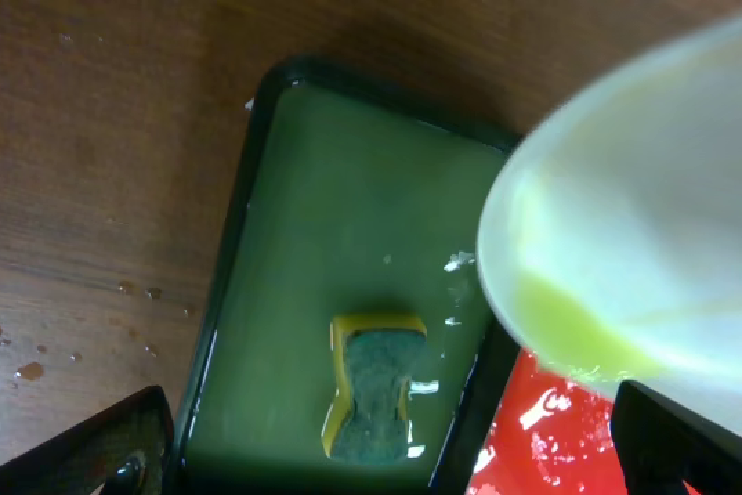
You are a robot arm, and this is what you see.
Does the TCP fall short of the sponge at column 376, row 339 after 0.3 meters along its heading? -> No.
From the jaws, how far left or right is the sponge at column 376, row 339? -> Left 10 millimeters.
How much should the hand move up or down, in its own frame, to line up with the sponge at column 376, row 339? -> Down 93 millimeters.
